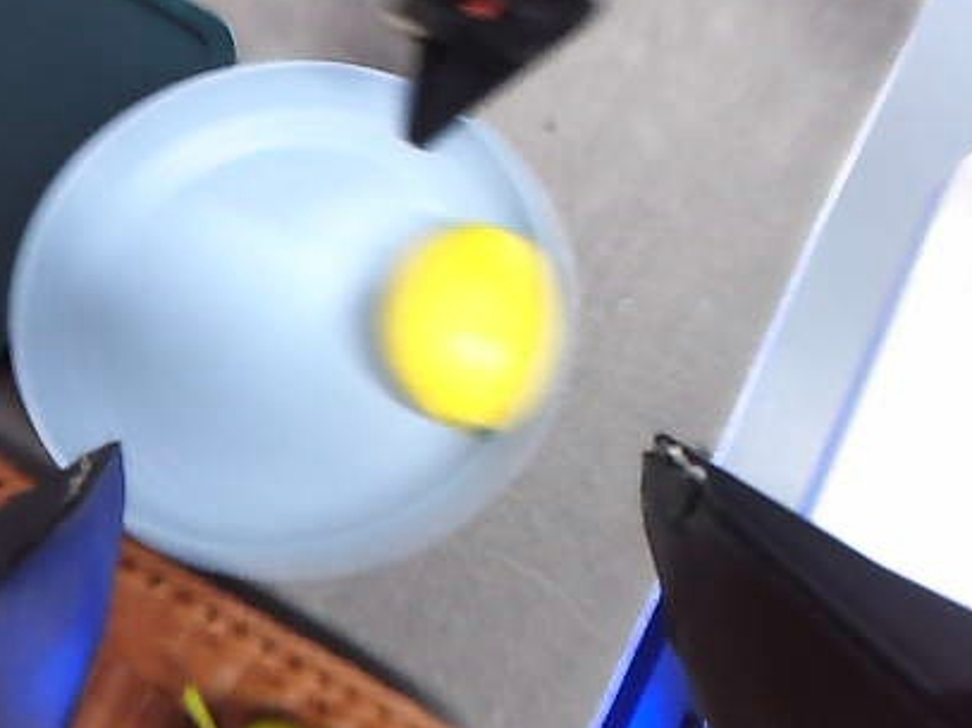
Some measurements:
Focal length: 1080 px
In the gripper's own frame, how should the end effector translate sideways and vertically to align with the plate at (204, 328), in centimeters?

Left by 8 cm, down by 12 cm

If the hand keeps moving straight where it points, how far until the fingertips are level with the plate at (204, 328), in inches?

12 in

